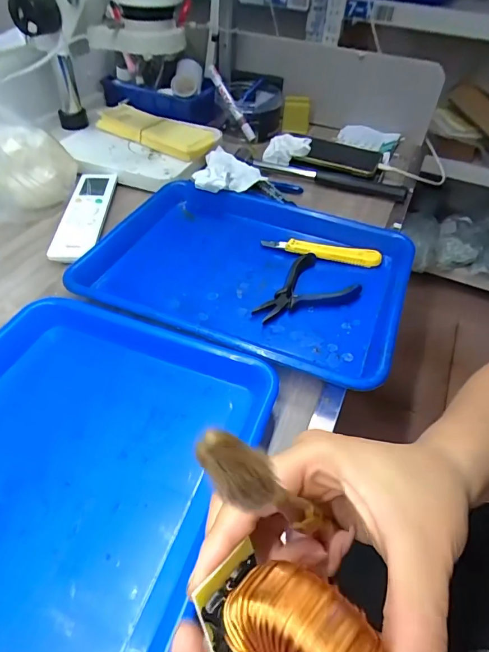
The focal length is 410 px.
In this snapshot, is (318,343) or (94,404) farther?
(318,343)

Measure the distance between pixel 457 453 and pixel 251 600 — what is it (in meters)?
0.122

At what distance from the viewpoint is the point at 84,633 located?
24.3 cm

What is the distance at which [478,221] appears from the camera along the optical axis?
1520 mm

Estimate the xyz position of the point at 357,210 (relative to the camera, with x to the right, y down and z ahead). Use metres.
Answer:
(0.169, -0.173, 0.615)

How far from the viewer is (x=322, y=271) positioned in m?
0.481

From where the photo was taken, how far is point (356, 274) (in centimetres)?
47.9

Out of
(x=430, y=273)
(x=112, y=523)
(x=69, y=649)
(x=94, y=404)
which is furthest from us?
(x=430, y=273)

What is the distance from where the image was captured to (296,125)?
825 millimetres

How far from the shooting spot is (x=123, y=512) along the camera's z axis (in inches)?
11.37

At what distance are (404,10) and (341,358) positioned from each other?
1253mm

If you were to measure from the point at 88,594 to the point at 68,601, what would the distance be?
0.012 meters

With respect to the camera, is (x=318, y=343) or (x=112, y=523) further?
(x=318, y=343)

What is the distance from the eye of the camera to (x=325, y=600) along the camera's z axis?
128 mm

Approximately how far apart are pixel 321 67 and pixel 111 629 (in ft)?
2.825

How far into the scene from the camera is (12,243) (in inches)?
19.43

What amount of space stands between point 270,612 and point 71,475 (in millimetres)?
223

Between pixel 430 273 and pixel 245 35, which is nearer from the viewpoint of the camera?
pixel 245 35

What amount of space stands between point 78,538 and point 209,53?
0.827 meters

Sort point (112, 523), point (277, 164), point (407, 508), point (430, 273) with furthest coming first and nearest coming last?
point (430, 273) > point (277, 164) > point (112, 523) > point (407, 508)

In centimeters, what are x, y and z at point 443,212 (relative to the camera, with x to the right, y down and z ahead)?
(77.7, -44.1, 160.9)

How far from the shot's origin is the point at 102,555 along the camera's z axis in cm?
26.9

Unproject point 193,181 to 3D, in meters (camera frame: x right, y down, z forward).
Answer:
(-0.068, -0.192, 0.549)
